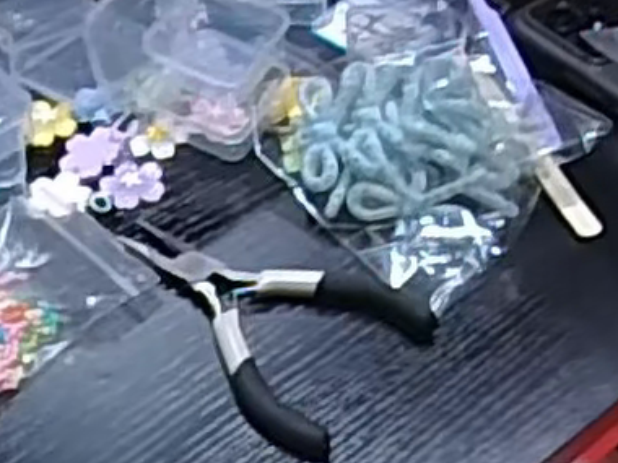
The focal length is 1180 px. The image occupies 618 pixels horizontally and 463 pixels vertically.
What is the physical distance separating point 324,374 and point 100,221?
106 mm

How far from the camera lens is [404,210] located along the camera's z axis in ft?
1.396

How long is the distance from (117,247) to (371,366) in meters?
0.103

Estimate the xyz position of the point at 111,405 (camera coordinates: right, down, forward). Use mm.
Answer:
(-65, 57, 383)

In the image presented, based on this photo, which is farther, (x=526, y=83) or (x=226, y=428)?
(x=526, y=83)

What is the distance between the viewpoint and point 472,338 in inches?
15.69

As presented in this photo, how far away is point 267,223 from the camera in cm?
43.7

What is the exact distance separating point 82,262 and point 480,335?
0.464ft

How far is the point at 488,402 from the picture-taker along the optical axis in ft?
1.259

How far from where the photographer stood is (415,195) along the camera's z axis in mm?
426

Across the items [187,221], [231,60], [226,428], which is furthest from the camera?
[231,60]

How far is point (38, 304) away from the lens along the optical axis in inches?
15.89

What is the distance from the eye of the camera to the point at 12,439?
375mm

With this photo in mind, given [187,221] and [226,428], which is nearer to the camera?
[226,428]

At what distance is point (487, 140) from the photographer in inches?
16.96

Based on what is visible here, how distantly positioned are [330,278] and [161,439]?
8.2 centimetres

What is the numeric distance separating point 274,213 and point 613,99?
5.60 inches

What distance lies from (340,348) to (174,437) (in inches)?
2.49

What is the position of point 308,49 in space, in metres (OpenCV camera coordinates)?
(0.000, -0.076, 0.495)

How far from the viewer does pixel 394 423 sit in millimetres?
378

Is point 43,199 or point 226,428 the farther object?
point 43,199

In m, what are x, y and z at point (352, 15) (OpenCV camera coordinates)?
(0.019, -0.093, 0.510)

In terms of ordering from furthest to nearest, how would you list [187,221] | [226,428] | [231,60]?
[231,60]
[187,221]
[226,428]
